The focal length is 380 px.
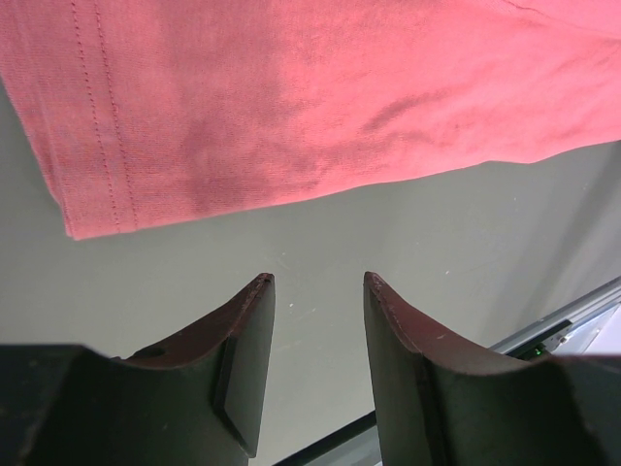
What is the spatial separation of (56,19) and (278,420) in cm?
31.7

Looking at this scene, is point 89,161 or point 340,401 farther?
point 340,401

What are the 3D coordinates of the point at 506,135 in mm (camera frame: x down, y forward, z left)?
(-60, 230, -117)

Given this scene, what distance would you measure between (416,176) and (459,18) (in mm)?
77

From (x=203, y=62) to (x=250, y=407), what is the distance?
0.114m

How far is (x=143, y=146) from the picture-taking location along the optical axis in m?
0.135

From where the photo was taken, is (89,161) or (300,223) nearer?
(89,161)

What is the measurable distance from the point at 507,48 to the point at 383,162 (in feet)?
0.299

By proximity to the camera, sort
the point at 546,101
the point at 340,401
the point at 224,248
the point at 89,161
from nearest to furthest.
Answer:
the point at 89,161 → the point at 224,248 → the point at 546,101 → the point at 340,401

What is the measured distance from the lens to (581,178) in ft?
1.125

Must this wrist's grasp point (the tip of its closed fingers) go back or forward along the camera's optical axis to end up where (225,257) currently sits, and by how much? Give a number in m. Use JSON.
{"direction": "forward", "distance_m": 0.047}

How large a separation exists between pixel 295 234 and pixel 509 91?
15.0cm

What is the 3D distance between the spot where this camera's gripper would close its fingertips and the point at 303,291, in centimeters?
9.5

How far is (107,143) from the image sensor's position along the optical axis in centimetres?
12.9

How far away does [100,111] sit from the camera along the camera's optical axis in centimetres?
12.4

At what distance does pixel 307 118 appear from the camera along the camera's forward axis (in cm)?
16.5

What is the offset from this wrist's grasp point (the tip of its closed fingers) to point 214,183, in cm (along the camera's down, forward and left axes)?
(-4.0, 0.6, 4.2)

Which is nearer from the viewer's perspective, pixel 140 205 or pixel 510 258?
pixel 140 205

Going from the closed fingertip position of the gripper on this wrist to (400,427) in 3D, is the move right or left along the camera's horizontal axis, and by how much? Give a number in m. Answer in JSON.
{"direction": "right", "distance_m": 0.018}

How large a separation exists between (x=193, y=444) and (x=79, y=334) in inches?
5.75

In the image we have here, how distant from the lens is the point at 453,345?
79 millimetres

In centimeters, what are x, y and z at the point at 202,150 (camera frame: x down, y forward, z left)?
(-3.2, 14.8, 4.4)

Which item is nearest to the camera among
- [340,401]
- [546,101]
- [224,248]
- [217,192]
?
[217,192]

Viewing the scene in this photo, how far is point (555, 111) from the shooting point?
0.243 meters

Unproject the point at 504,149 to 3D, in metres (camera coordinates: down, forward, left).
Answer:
(-0.052, 0.233, -0.117)

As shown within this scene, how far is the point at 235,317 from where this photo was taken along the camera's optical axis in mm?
97

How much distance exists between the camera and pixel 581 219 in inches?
15.73
